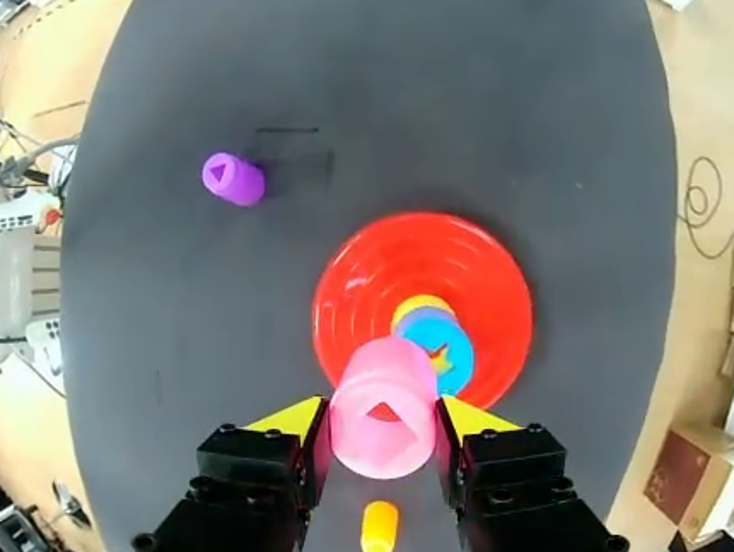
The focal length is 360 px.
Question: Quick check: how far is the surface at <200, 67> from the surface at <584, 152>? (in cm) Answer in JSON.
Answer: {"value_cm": 38.7}

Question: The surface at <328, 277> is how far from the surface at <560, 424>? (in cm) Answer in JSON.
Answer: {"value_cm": 24.1}

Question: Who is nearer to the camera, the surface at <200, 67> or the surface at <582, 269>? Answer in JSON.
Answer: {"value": "surface at <582, 269>"}

